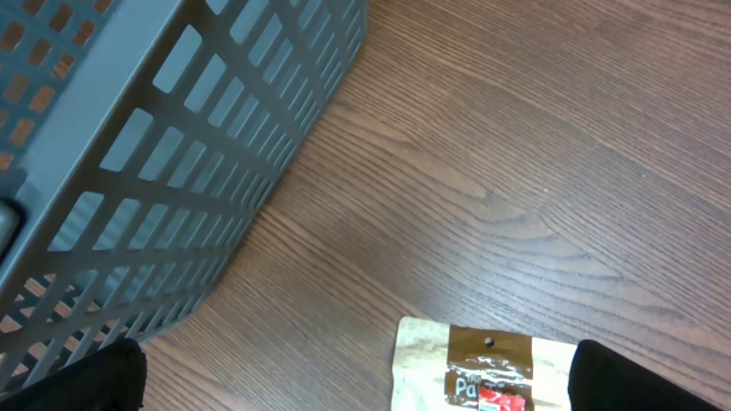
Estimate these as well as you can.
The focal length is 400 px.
| alignment offset from the gripper axis to the basket near (141,157) (metres; positive means right and up) | [-0.083, 0.025] |
| the basket near (141,157) distance along gripper axis (metres) | 0.082 |
